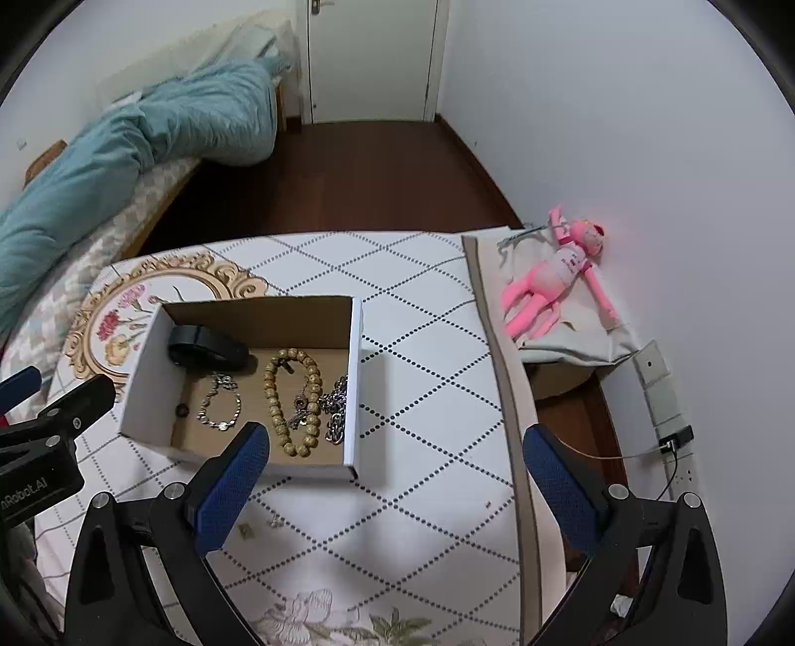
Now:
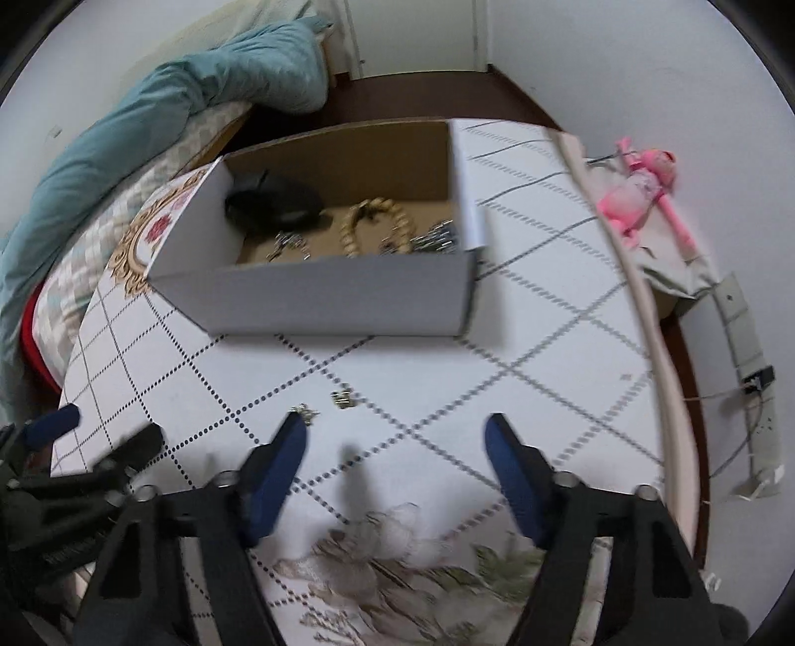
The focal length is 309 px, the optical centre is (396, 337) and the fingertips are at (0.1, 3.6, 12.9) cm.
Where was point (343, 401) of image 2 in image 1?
[273, 523]
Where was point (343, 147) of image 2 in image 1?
[264, 309]
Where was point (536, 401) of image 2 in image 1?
[411, 526]
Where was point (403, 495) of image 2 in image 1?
[320, 583]
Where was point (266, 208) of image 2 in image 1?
[202, 355]
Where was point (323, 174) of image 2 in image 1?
[248, 326]
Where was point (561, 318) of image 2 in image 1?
[438, 461]
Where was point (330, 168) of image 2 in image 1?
[253, 326]
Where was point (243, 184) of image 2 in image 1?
[183, 334]
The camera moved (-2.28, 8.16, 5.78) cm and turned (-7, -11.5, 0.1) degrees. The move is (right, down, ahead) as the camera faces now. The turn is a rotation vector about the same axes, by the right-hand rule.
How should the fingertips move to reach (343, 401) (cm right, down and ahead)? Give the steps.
Match in image 1: (273, 523)
Lens distortion: too large to triangulate
Depth by eye ≈ 16.3 cm
Right of the camera = (x - centre x) · depth / focal length = (343 - 396) · 16.3 / 309 = -2.8 cm
Down from the camera = (y - centre y) · depth / focal length = (401 - 337) · 16.3 / 309 = 3.4 cm
From the fingertips = (right, down, depth) - fingertips = (-2.8, 3.4, 16.3) - (0.1, 3.6, 12.9) = (-2.9, -0.2, 3.4) cm
Between the fingers? no
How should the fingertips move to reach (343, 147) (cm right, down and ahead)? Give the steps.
Match in image 1: (264, 309)
Lens distortion: too large to triangulate
Depth by eye ≈ 18.1 cm
Right of the camera ≈ -3.7 cm
Down from the camera ≈ -13.1 cm
From the fingertips = (right, down, depth) - fingertips = (-3.7, -13.1, 18.1) - (0.1, 3.6, 12.9) = (-3.8, -16.7, 5.2) cm
Between the fingers? no
